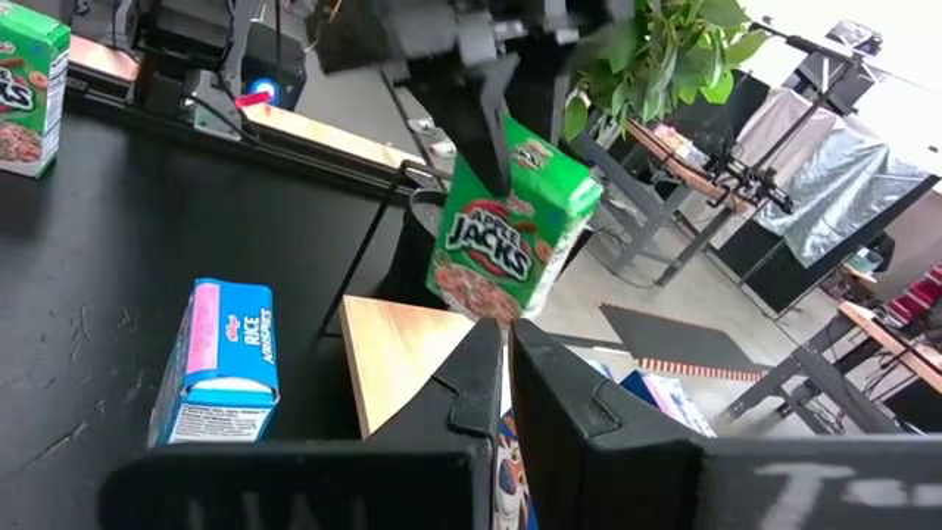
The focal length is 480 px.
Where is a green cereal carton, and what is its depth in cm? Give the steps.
Location: (505, 242)
Opposite edges: (449, 195), (564, 258)
Apparent size = √((564 - 449)² + (258 - 195)²) = 131 px
Actual size ≈ 7.6 cm
Distance = focal length × actual size / apparent size = 480 × 7.6 / 131 = 27.8 cm
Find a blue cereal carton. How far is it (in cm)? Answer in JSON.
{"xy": [217, 398], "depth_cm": 21.2}
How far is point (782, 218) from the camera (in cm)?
364.6
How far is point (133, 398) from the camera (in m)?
0.303
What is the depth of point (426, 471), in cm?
3.5
